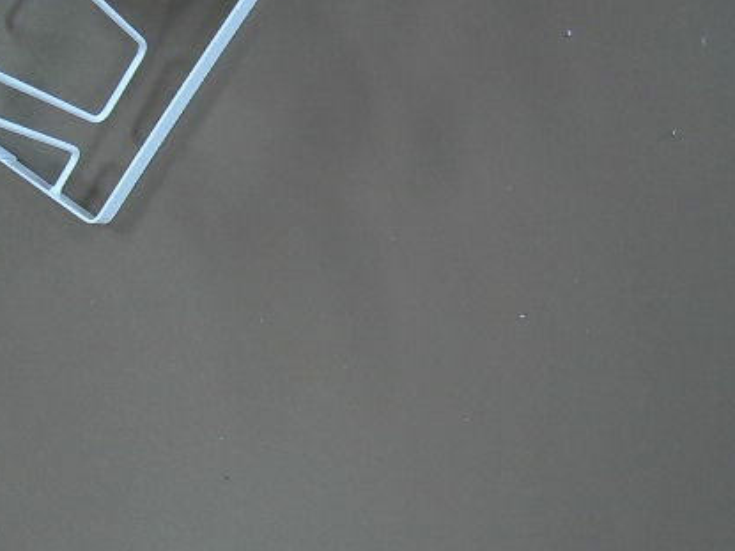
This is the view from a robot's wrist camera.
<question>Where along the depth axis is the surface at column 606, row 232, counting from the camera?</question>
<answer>37.9 centimetres</answer>
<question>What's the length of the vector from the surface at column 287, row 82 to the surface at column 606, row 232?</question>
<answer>16.5 centimetres</answer>
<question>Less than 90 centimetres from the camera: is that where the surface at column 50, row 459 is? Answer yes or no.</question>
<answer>yes</answer>
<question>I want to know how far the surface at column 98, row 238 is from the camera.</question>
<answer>40.9 centimetres</answer>
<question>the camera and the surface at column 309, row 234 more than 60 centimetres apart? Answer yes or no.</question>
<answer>no</answer>
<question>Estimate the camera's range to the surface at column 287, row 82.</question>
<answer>39.5 centimetres</answer>
